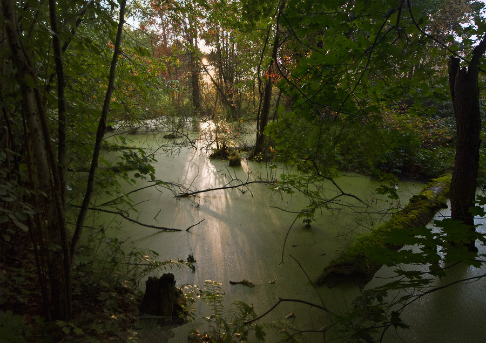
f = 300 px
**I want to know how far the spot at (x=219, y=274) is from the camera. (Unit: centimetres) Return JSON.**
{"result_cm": 335.5}

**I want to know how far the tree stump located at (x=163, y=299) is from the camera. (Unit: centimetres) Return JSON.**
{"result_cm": 263.3}

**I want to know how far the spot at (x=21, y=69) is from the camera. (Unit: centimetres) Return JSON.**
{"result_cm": 171.6}

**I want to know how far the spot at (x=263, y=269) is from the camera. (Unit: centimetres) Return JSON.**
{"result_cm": 344.2}

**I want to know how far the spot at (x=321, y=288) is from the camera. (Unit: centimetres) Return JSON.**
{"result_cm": 311.2}

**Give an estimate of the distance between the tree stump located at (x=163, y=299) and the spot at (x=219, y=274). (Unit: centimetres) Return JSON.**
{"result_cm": 84.3}

